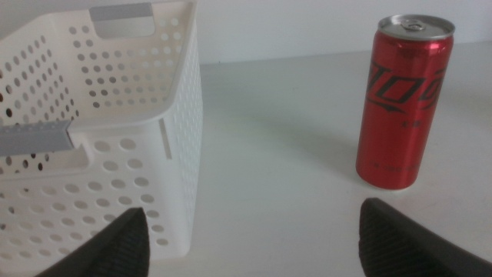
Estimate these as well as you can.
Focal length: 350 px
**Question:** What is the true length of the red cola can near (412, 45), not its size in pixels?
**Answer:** 14.8 centimetres

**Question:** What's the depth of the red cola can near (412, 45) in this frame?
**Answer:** 24.1 centimetres

